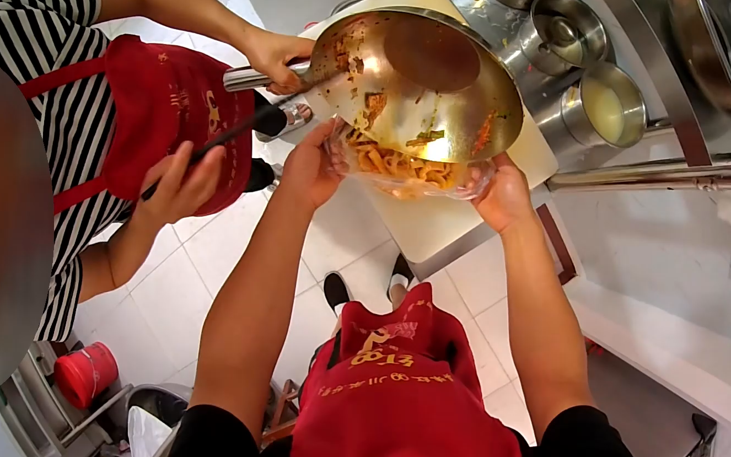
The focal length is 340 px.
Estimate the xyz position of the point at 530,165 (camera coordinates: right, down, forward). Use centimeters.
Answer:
(30.8, -12.3, 57.9)

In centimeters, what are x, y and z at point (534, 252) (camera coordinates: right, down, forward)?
(21.7, 3.1, 39.7)

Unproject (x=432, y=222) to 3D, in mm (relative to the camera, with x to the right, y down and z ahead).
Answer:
(120, -11, 600)

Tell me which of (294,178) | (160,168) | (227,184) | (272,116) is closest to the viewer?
(160,168)

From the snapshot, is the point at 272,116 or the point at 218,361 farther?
the point at 272,116

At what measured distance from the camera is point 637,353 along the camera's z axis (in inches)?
30.78

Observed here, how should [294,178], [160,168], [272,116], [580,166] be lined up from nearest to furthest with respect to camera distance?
[160,168], [294,178], [580,166], [272,116]

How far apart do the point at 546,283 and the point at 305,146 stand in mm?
359

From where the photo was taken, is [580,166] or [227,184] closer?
[580,166]

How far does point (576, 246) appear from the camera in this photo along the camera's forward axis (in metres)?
1.168

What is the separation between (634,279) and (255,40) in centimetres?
116.0

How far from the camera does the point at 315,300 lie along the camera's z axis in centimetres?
143.9

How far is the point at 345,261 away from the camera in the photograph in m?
1.400

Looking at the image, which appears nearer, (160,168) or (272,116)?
(160,168)

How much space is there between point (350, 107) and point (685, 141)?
410 millimetres

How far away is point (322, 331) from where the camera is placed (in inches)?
54.99

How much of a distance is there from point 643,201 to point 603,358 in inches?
28.34

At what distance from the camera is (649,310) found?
762 millimetres

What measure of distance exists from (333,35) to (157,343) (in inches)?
74.67

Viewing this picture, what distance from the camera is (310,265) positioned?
1.441m

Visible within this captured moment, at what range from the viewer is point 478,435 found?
10.41 inches

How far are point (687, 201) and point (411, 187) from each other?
653 mm

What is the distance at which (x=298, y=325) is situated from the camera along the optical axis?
4.692ft
